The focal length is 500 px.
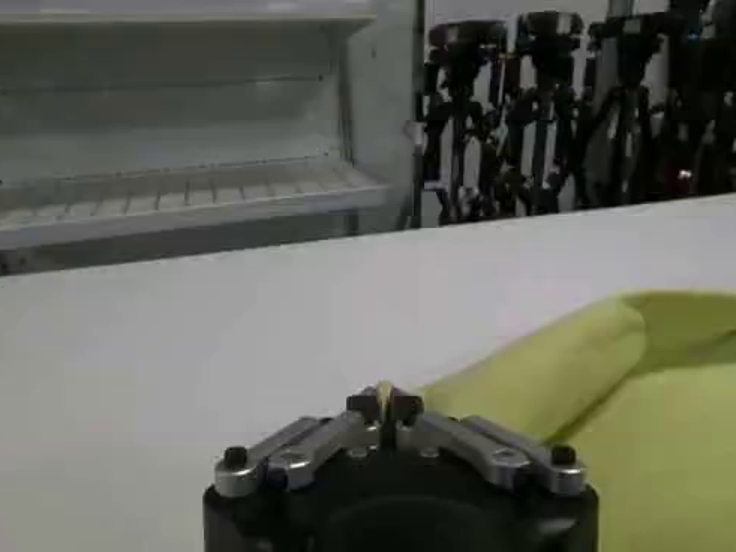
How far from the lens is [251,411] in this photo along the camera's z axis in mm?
305

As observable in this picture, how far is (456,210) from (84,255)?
94.5cm

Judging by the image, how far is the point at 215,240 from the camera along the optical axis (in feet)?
4.348

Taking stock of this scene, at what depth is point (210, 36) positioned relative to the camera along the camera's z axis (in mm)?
1179

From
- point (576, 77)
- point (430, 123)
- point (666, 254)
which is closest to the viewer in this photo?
point (666, 254)

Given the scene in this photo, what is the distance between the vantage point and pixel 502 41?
3.491 feet

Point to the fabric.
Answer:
(667,390)

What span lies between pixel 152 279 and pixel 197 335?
13.0cm

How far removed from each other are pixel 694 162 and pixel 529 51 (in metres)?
0.588

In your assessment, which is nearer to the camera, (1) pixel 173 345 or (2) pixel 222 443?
(2) pixel 222 443

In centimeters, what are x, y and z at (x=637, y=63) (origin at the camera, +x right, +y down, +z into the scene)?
(73.1, -57.5, 136.1)

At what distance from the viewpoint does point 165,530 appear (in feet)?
0.745

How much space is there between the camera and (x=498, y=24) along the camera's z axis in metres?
1.061

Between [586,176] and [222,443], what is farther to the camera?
[586,176]

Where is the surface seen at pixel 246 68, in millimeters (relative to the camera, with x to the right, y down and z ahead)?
(-305, -518, 1230)

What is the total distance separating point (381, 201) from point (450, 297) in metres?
0.618

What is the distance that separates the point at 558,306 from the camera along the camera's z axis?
0.426 metres

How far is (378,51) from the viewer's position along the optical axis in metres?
1.039
